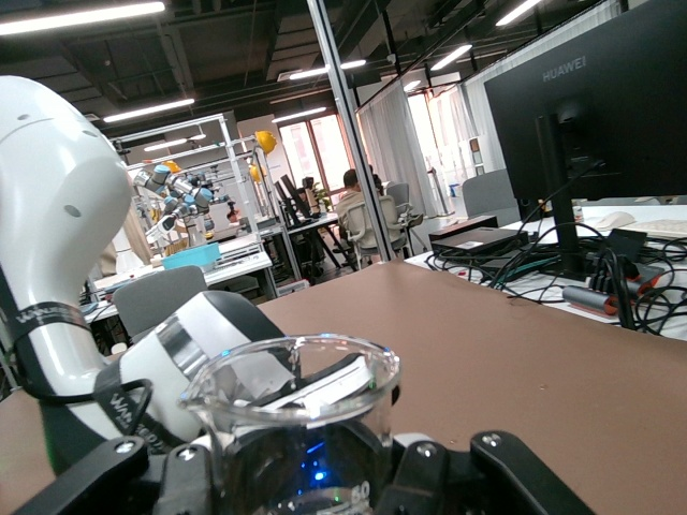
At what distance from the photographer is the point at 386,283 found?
3.770 feet

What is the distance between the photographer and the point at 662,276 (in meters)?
0.685

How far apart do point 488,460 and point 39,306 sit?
39.6 cm

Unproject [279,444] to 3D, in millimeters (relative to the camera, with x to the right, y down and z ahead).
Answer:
(-15, 42, 94)

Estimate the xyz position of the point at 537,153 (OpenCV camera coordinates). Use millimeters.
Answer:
(441, -243, 953)

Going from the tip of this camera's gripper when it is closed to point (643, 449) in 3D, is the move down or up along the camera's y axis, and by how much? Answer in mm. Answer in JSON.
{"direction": "down", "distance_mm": 112}

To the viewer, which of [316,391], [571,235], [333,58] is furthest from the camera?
[333,58]

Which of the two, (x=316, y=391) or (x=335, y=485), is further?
(x=316, y=391)

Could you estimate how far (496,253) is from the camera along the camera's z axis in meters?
1.058

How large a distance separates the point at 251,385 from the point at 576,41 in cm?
90.6

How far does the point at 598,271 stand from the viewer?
0.694 meters

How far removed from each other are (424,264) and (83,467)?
3.920 feet

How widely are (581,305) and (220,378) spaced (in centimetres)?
72.3

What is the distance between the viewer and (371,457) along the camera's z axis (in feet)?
0.329

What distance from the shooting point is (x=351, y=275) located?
1373 mm

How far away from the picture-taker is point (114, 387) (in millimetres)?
315

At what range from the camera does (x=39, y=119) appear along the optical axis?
40.4 centimetres

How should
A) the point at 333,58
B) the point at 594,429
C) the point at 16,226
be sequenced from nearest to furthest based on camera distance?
the point at 16,226 < the point at 594,429 < the point at 333,58

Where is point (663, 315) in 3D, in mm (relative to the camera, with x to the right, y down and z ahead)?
(453, 81, 587)

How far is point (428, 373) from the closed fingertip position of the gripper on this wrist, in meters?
0.476

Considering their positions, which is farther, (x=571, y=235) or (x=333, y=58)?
(x=333, y=58)

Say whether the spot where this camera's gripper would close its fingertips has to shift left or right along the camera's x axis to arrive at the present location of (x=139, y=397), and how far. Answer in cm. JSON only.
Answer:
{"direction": "left", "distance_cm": 14.6}

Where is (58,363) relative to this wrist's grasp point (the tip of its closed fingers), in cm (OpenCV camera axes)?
(-22.7, 2.6, 17.7)

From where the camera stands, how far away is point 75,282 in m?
0.401

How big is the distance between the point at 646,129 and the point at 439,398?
58.4 cm

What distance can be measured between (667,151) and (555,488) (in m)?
0.802
